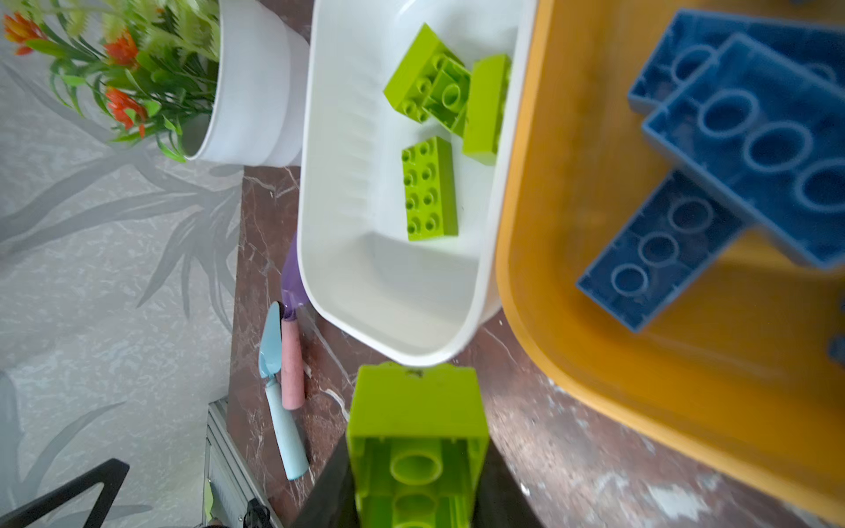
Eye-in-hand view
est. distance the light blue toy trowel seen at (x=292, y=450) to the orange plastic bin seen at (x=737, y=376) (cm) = 38.8
